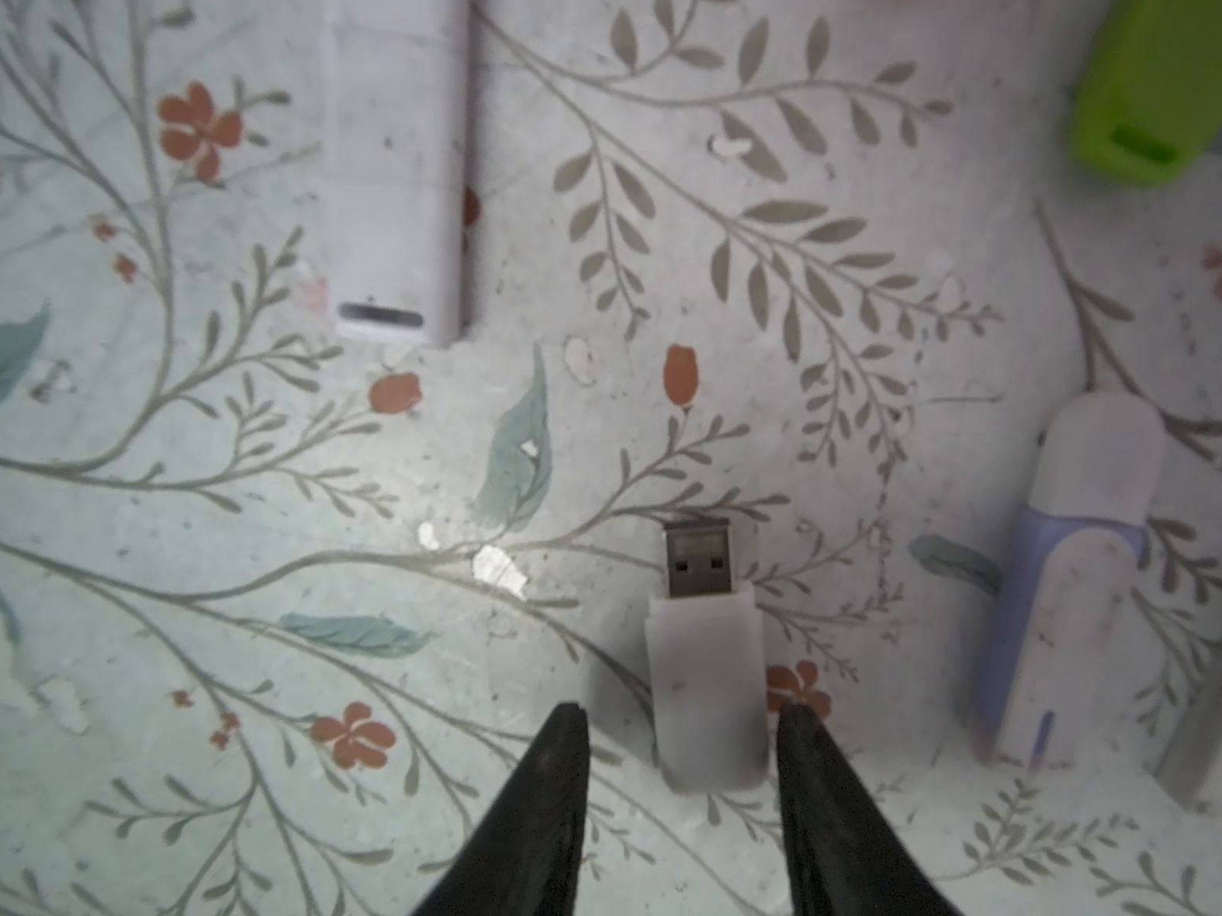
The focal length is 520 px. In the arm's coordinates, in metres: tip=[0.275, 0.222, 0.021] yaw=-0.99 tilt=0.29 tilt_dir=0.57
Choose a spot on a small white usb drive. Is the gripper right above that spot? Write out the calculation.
Small white usb drive: pixel (705, 679)
Spot straight below the gripper: (685, 734)
Offset right in the picture ≈ 0.004 m
Offset up in the picture ≈ 0.011 m
Picture right, in the arm's axes = (cos(yaw), sin(yaw)) = (cos(-0.99), sin(-0.99)) = (0.549, -0.836)
Picture up, in the arm's axes = (-sin(yaw), cos(yaw)) = (0.836, 0.549)
Move = offset right * picture right + offset up * picture up = 0.004 * (0.549, -0.836) + 0.011 * (0.836, 0.549) = (0.011, 0.003) m
Target = tip + move = (0.275, 0.222) + (0.011, 0.003) = (0.286, 0.225) m
Distance to move = sqrt(0.011^2 + 0.003^2) = 0.011 m
Lined up (within 0.02 m)? 0.011 < 0.02, so yes
